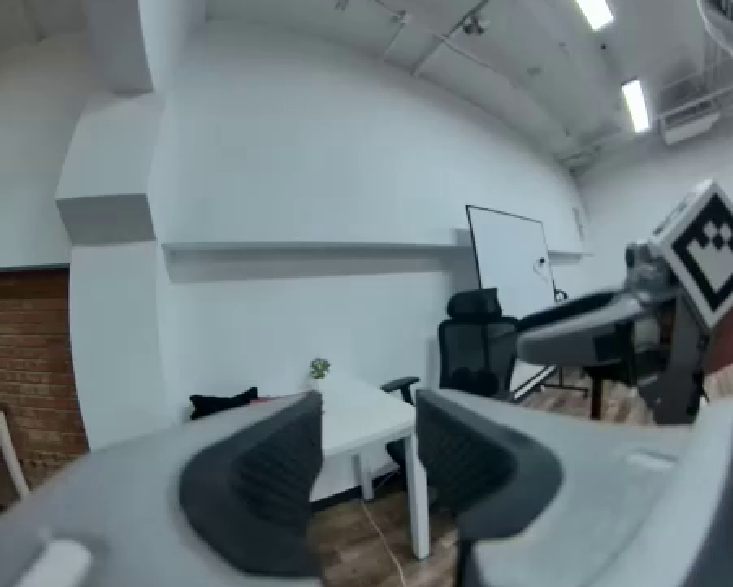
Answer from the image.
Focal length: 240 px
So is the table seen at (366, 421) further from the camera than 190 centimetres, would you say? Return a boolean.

False

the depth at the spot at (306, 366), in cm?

About 118.4 centimetres.

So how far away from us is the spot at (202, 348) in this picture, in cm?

That's 96.3 centimetres.

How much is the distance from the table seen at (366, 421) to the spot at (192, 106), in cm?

Around 157.0 centimetres, point to point.

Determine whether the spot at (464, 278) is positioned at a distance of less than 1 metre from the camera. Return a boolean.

False

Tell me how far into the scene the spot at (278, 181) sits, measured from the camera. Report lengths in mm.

Depth: 1026 millimetres.

